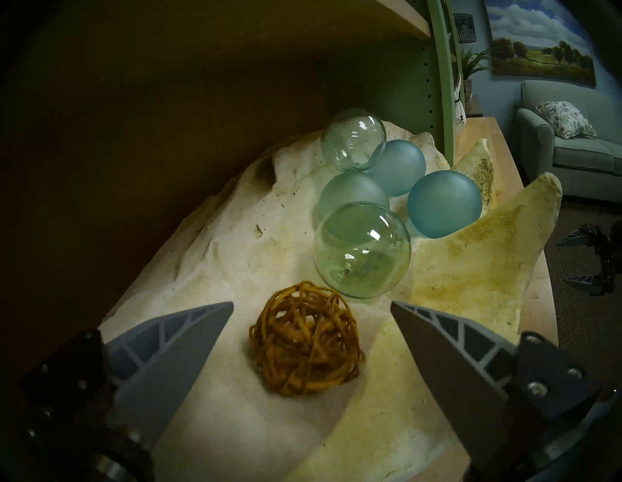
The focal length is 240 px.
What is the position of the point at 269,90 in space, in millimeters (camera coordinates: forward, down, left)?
(418, -280, 76)

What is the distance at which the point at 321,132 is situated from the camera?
0.388 meters

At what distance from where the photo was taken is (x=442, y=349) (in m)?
0.073

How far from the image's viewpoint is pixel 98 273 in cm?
24.0

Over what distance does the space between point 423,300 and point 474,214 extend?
11.5 centimetres

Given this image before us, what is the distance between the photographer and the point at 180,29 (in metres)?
0.125

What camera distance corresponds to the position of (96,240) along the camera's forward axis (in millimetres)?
236

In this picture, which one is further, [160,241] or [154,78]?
[160,241]

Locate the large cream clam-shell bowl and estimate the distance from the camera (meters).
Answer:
(471, 269), 0.218 meters

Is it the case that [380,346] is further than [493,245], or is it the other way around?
[493,245]

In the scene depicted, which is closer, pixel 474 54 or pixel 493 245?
pixel 493 245

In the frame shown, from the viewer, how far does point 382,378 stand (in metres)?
0.147

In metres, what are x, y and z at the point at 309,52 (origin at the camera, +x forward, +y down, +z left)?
(0.371, -0.322, 0.001)

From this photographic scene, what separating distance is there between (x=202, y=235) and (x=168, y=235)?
105mm

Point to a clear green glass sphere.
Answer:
[362, 248]

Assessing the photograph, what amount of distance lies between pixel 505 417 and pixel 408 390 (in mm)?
95

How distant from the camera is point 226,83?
344mm

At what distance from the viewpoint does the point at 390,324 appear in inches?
7.19

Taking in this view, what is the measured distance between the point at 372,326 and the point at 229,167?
0.320 metres
